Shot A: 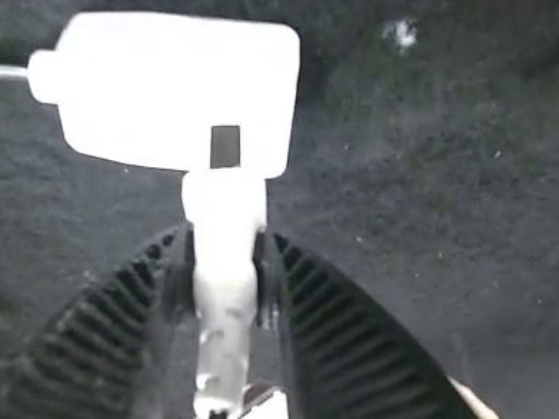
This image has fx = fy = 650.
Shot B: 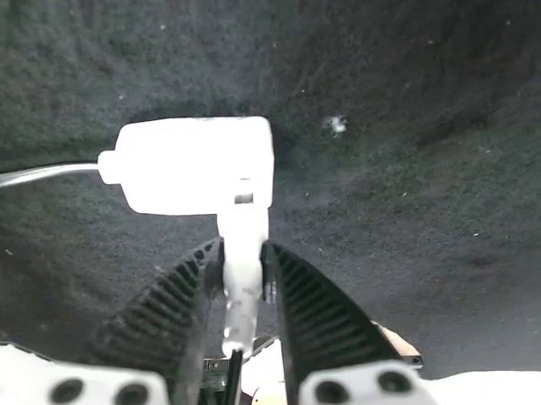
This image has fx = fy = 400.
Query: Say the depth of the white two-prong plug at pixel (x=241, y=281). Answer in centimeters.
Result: 12.4 centimeters
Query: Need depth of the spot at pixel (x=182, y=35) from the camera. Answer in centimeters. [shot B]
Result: 10.9 centimeters
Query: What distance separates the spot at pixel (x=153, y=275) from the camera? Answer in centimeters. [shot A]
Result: 11.5 centimeters
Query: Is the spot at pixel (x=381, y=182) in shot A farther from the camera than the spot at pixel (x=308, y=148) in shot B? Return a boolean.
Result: True
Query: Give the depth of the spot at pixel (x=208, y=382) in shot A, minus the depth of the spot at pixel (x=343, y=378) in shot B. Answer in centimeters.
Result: 4.4 centimeters
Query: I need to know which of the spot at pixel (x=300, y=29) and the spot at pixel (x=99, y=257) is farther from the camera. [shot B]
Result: The spot at pixel (x=99, y=257)
